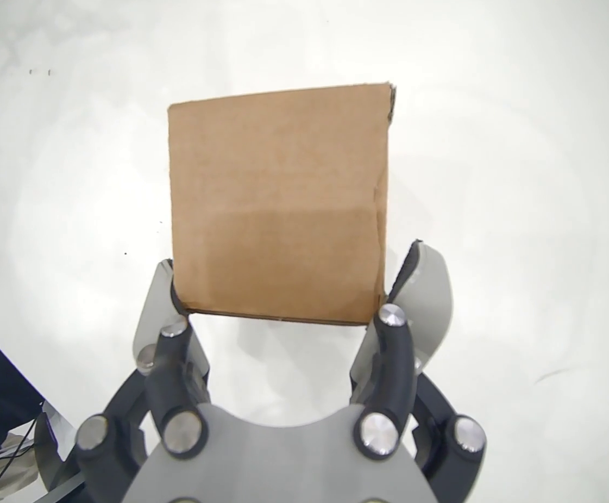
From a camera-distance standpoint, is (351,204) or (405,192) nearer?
(351,204)

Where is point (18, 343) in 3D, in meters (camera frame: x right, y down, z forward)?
(-0.271, 0.088, 0.213)

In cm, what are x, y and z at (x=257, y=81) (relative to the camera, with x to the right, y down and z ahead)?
(-3.2, -11.3, 16.7)

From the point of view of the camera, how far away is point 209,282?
0.10m

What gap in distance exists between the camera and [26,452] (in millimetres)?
539

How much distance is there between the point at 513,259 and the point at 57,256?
33.8 centimetres

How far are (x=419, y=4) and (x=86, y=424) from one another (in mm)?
256

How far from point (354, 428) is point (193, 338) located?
5.7cm

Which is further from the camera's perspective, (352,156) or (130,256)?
(130,256)

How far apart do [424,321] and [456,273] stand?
9.9cm

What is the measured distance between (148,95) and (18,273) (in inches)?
7.76

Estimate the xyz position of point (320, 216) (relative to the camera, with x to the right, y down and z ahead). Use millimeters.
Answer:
(5, -12, 88)

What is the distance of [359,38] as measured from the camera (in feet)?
0.51

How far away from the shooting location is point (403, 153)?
161 mm

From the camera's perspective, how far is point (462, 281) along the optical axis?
163mm

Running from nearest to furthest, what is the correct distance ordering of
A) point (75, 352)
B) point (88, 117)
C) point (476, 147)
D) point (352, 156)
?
point (352, 156) < point (476, 147) < point (88, 117) < point (75, 352)

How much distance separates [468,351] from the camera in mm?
166

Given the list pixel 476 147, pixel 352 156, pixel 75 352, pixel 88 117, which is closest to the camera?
pixel 352 156

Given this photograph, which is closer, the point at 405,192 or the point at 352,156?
the point at 352,156

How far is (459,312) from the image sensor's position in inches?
6.50

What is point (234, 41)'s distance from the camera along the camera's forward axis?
0.542 ft

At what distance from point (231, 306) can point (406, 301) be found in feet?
0.20

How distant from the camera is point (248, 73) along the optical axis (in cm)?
16.7
